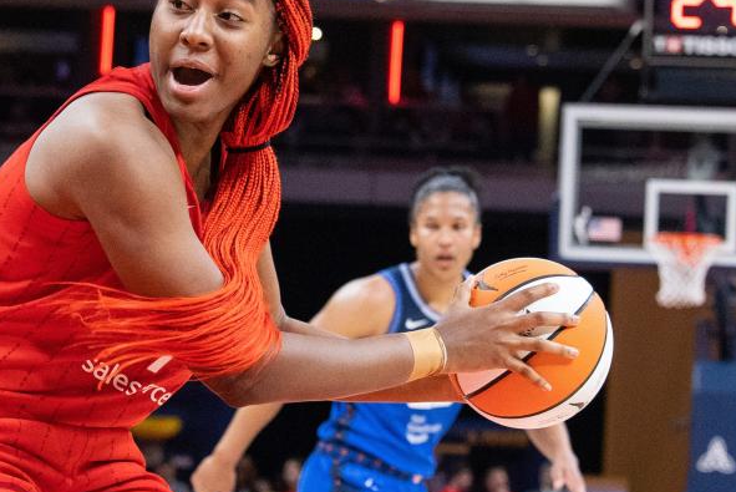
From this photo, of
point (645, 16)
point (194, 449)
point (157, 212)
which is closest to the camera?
point (157, 212)

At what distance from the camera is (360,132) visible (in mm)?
18948

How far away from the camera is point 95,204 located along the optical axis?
112 inches

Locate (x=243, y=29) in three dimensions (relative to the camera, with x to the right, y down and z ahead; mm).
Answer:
(-232, -403, 3043)

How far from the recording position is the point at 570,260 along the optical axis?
1108 centimetres

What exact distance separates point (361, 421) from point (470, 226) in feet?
2.60

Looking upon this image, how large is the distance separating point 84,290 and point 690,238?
8632 millimetres

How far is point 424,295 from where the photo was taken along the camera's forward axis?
5899 mm

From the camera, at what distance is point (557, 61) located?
2071 centimetres

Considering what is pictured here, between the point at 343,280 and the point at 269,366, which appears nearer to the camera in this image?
the point at 269,366

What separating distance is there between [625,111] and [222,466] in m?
6.74

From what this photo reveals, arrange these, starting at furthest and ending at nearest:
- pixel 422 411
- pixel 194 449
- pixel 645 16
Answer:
pixel 194 449, pixel 645 16, pixel 422 411

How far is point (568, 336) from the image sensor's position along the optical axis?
3.29 m

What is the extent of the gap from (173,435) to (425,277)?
13302 millimetres

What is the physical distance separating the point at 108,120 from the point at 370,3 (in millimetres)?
15899

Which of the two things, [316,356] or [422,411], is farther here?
[422,411]

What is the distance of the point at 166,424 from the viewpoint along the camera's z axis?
1864cm

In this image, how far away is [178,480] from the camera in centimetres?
1806

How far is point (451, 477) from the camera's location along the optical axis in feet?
53.2

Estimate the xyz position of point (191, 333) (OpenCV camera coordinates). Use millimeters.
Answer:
(-316, 156, 2909)

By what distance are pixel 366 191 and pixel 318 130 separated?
117 centimetres

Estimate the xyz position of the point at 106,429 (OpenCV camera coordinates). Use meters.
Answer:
(-0.51, 0.36, 3.20)

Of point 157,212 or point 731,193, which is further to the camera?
point 731,193
